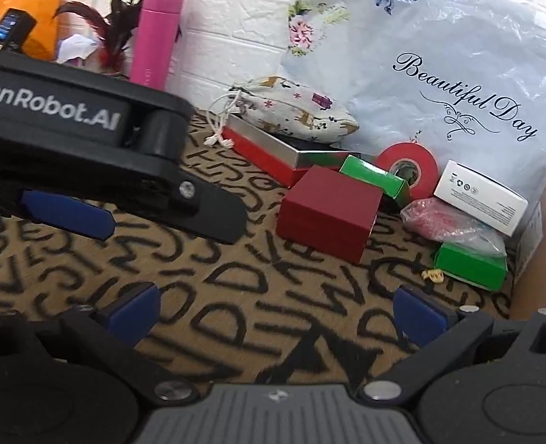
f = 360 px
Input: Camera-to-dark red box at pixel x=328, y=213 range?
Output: Somewhere near 0.253 metres.
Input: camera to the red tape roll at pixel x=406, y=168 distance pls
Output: Maybe 0.366 metres.
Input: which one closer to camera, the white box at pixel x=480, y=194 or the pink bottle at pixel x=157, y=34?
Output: The white box is the nearer one.
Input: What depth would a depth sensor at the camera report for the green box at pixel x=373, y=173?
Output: 0.315 metres or so.
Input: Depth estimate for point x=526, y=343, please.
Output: About 0.064 metres.
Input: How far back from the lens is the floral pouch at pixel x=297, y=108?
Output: I'd estimate 0.366 metres.
